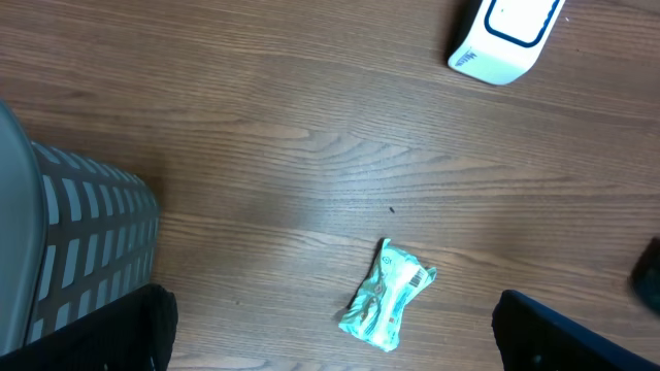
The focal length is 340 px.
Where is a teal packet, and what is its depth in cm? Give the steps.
Position in the image: (397, 279)
Edge pixels: (364, 340), (411, 255)
Span in the image = sqrt((411 - 364)**2 + (340 - 255)**2) = 97 px
Real span ~ 11.3 cm
Distance from the camera = focal length * real span / span in the image = 340 * 11.3 / 97 = 39.6 cm
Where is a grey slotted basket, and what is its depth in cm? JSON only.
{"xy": [101, 204], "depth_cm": 22.1}
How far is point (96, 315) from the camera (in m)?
0.07
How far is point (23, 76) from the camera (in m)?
0.37
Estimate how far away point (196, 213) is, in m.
0.39
